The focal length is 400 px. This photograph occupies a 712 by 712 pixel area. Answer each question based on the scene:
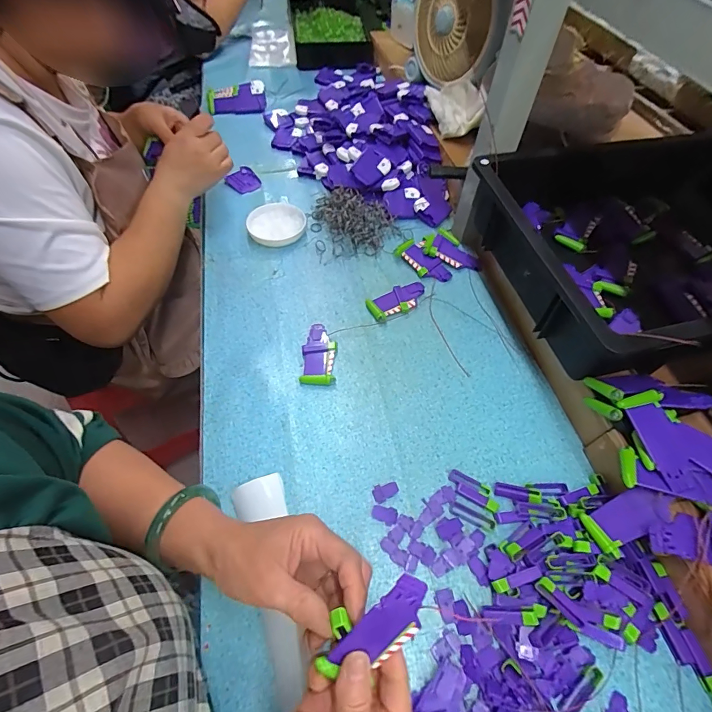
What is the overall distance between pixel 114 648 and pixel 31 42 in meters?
0.71

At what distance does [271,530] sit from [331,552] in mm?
49

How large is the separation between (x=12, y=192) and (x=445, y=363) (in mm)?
532

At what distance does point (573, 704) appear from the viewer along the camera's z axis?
32.0 centimetres

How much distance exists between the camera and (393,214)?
2.155 feet

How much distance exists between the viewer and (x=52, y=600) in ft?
0.70

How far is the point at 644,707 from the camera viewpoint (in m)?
0.32

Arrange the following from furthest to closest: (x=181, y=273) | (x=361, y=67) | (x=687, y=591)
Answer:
1. (x=361, y=67)
2. (x=181, y=273)
3. (x=687, y=591)

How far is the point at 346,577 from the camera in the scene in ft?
0.87

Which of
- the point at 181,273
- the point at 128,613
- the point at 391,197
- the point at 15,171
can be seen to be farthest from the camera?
the point at 181,273

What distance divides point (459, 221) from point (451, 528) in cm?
47.6

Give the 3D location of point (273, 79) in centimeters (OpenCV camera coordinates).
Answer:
(-21.0, -70.1, 101.5)

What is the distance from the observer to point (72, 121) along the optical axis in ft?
1.83

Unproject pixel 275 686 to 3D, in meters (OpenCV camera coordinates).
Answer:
(-0.067, 0.274, 0.330)

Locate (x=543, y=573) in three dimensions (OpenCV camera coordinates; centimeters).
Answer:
(17.2, 19.9, 36.2)

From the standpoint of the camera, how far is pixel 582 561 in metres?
0.37

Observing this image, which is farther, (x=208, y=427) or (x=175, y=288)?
(x=175, y=288)

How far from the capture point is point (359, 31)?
103.4 centimetres

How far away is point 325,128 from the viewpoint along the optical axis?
0.76m

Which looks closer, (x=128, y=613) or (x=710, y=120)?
(x=128, y=613)

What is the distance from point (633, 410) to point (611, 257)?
23.2 cm

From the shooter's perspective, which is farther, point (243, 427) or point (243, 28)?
point (243, 28)

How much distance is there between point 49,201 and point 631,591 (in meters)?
0.73
